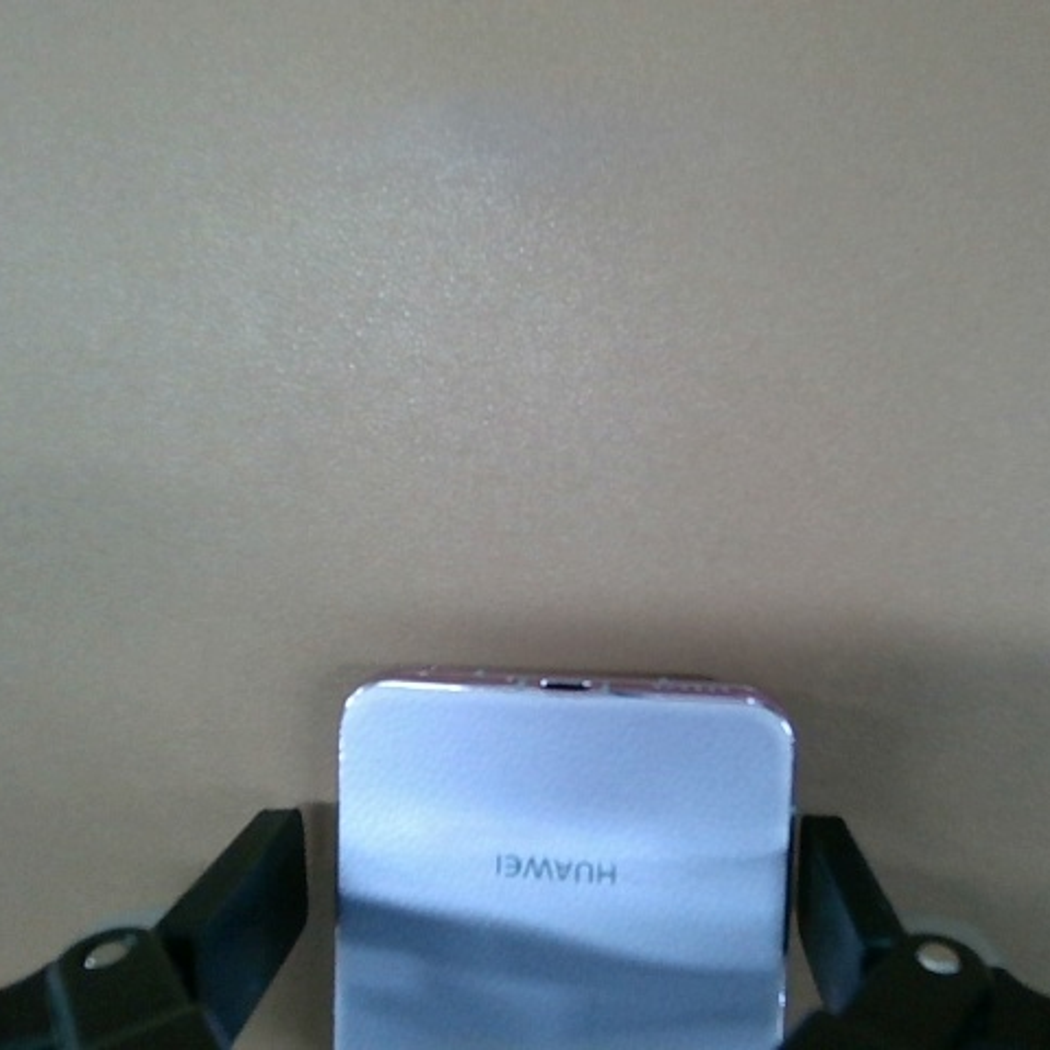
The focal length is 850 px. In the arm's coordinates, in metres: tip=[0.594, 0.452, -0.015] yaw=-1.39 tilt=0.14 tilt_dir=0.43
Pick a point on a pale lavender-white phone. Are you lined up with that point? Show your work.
Pale lavender-white phone: pixel (569, 856)
Going straight down, the gripper lands at: (560, 836)
Offset right in the image: about 0.005 m
Offset up in the image: about 0.008 m, ignoring height (the point only appears below the landing spot because of the viewpoint)
Image right, in the arm's axes = (cos(yaw), sin(yaw)) = (cos(-1.39), sin(-1.39)) = (0.180, -0.984)
Image up, in the arm's axes = (-sin(yaw), cos(yaw)) = (0.984, 0.180)
Move = offset right * image right + offset up * image up = 0.005 * (0.180, -0.984) + 0.008 * (0.984, 0.180) = (0.009, -0.003) m
Goal = tip + move = (0.594, 0.452) + (0.009, -0.003) = (0.603, 0.449) m
Length of the move = sqrt(0.009^2 + (-0.003)^2) = 0.009 m
Lined up (within 0.02 m)? 0.009 < 0.02, so yes
